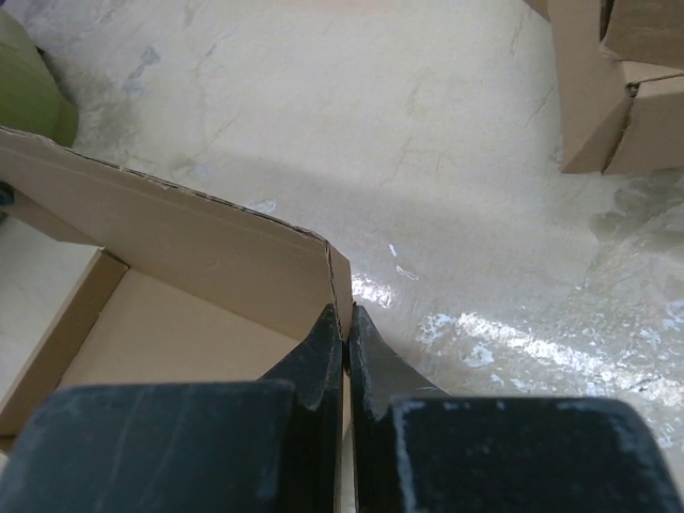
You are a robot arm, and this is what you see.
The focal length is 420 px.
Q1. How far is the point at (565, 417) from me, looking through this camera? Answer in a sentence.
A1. It's 3.2 centimeters away.

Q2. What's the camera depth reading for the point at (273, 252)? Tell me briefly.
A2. 14.9 centimeters from the camera.

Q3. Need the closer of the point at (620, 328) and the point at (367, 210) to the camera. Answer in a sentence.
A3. The nearer one is the point at (620, 328).

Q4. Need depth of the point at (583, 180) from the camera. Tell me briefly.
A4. Maybe 25.5 centimeters.

